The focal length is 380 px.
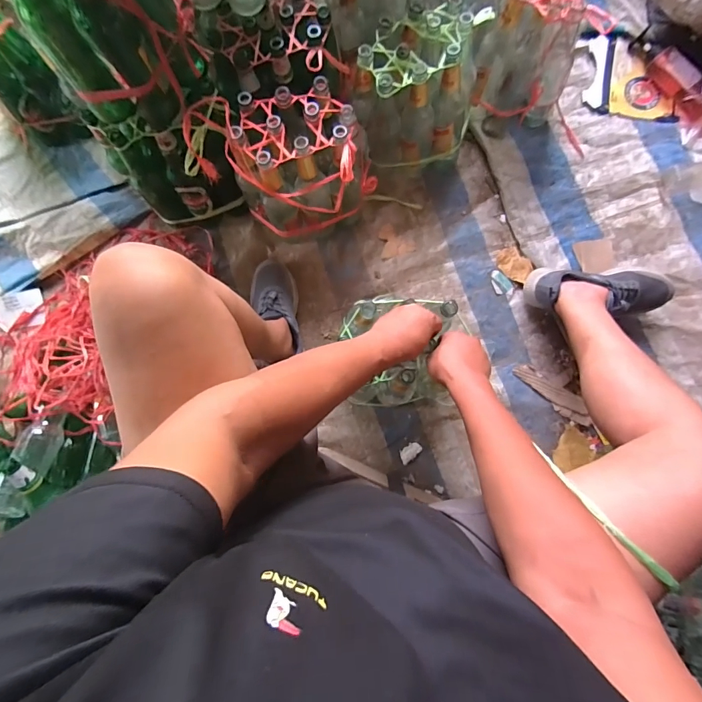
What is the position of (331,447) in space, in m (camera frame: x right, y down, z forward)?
(-0.042, 0.213, 0.840)

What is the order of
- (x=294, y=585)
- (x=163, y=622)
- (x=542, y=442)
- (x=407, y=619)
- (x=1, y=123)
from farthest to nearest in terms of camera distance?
(x=1, y=123) → (x=542, y=442) → (x=407, y=619) → (x=294, y=585) → (x=163, y=622)

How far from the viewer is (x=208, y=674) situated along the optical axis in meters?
0.143

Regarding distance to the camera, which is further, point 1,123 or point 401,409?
point 1,123

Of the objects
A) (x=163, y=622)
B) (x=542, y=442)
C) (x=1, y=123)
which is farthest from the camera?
(x=1, y=123)

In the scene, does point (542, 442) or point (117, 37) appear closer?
point (117, 37)

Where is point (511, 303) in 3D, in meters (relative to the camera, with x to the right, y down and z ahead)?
(0.369, -0.110, 0.875)

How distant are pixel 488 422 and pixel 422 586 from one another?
21.8 centimetres

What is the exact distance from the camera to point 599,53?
91.0 cm

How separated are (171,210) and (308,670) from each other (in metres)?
0.865

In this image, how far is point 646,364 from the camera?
0.567 meters

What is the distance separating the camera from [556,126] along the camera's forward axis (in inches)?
35.25

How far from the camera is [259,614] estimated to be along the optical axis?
6.84 inches

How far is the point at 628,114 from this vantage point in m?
0.903

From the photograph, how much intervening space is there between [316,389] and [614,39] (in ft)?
3.785

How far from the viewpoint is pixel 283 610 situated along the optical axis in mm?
180

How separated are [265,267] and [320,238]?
14.8 centimetres

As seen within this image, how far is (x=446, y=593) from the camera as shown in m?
0.262

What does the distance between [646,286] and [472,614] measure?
79.0 centimetres

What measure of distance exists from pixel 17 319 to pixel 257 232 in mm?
574

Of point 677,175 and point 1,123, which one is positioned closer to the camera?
point 677,175

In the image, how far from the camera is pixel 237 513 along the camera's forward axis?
34.8 centimetres

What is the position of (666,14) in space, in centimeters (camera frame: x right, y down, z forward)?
(70.7, -75.3, 85.1)
